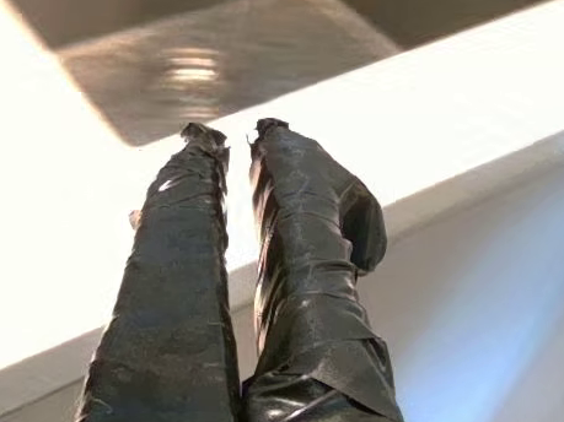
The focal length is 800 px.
Measured from the camera, the spot at pixel (x=461, y=387) is eighty-nine centimetres away.
Measured from the camera, the spot at pixel (x=111, y=65) is eighty-six centimetres away.
Measured from the camera, the spot at pixel (x=403, y=125) is fifty-one centimetres away.
Measured from the camera, the spot at pixel (x=365, y=147) is forty-eight centimetres away.
Measured from the camera, the spot at pixel (x=494, y=406) is one hundred six centimetres away.
Measured from the camera, the spot at pixel (x=449, y=349) is seventy-six centimetres away.
